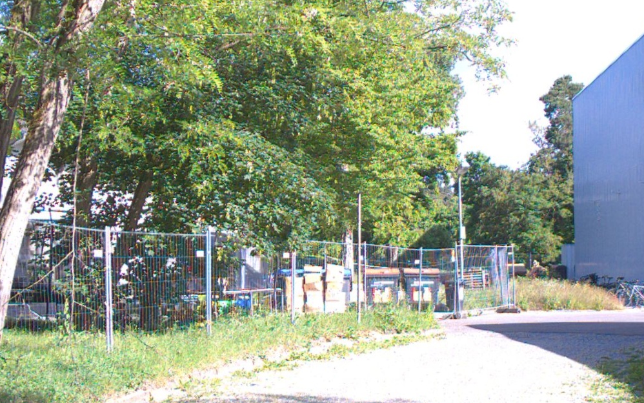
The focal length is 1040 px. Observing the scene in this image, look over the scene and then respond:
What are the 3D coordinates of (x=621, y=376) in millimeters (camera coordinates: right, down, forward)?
(4350, 2416, 15147)

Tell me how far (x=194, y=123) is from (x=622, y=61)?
53.5 meters

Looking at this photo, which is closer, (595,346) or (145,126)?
(145,126)

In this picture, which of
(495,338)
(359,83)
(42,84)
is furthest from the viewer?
(359,83)

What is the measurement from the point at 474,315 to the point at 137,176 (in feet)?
49.7

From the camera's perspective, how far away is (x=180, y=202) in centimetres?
1911

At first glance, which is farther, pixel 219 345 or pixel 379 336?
pixel 379 336

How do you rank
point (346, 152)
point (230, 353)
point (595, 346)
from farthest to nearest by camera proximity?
point (346, 152)
point (595, 346)
point (230, 353)

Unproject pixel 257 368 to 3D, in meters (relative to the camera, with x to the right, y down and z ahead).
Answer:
(-1.01, 2.49, 16.23)

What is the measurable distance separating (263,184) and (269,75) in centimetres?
240

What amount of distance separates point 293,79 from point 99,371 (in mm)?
9967

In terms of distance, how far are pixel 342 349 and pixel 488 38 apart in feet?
20.5

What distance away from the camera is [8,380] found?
1122 cm

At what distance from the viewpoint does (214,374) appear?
15257mm

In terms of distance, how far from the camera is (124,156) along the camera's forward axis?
19.1 meters

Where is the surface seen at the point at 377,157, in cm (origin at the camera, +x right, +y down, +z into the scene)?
(172, -131, 3297)

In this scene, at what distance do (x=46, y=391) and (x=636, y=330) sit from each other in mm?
16996

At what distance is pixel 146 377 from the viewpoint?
1323cm

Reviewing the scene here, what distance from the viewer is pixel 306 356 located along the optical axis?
695 inches

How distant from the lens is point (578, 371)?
15.4 m

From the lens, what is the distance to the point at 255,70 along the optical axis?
64.7ft

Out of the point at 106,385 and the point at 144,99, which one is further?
the point at 144,99

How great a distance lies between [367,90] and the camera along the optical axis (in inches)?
1185
